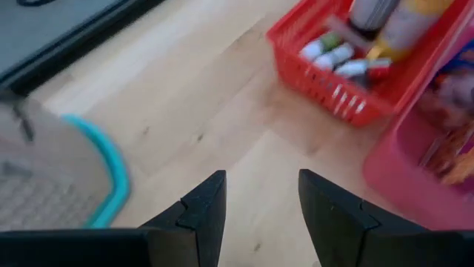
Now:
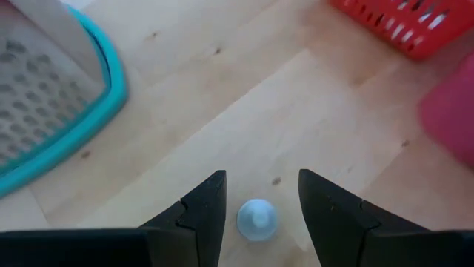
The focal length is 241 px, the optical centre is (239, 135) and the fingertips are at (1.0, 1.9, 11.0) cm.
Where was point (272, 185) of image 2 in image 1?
[254, 251]
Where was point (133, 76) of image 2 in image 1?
[134, 171]
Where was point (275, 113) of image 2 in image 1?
[252, 188]
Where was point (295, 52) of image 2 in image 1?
[262, 131]
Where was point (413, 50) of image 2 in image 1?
[352, 122]
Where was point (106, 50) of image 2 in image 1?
[108, 152]
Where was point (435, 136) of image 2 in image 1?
[379, 191]
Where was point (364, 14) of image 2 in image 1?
[312, 93]
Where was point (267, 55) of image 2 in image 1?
[241, 137]
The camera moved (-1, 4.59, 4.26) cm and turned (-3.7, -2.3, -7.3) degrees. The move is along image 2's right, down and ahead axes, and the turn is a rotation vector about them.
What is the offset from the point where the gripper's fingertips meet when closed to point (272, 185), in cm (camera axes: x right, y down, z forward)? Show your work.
Same point in image 1: (254, 251)
Lens distortion: small
Corrected for the turn = (254, 251) rotated by (3.7, 2.3, 7.3) degrees = (250, 234)
Disparity in y = 234 − 185 = 49 px
Pixels from centre = 234 − 135 = 99 px
Depth = (focal length × move down − pixels from centre × move ahead) / disparity = (241 × 4.59 − 99 × 4.26) / 49 = (1106.19 − 421.74) / 49 = 684.45 / 49 = 14.0 cm
Right of the camera = (x − centre x) × depth / focal length = (272 − 239) × 14.0 / 241 = 1.9 cm
Down from the camera = (y − centre y) × depth / focal length = (185 − 135) × 14.0 / 241 = 2.9 cm
Offset = (right, down, depth) − fingertips = (1.9, 2.9, 14.0) − (1.0, 1.9, 11.0) = (0.9, 1.0, 3.0) cm
Would closing now pinch that exact spot? no
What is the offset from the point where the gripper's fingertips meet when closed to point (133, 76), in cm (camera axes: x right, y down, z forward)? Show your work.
Same point in image 1: (134, 171)
Lens distortion: small
Corrected for the turn = (134, 171) rotated by (3.7, 2.3, 7.3) degrees = (143, 142)
Disparity in y = 142 − 76 = 66 px
Pixels from centre = 142 − 135 = 7 px
Depth = (focal length × move down − pixels from centre × move ahead) / disparity = (241 × 4.59 − 7 × 4.26) / 66 = (1106.19 − 29.82) / 66 = 1076.37 / 66 = 16.3 cm
Right of the camera = (x − centre x) × depth / focal length = (133 − 239) × 16.3 / 241 = -7.2 cm
Down from the camera = (y − centre y) × depth / focal length = (76 − 135) × 16.3 / 241 = -4.0 cm
Offset = (right, down, depth) − fingertips = (-7.2, -4.0, 16.3) − (1.0, 1.9, 11.0) = (-8.2, -5.9, 5.3) cm
Would closing now pinch that exact spot? no
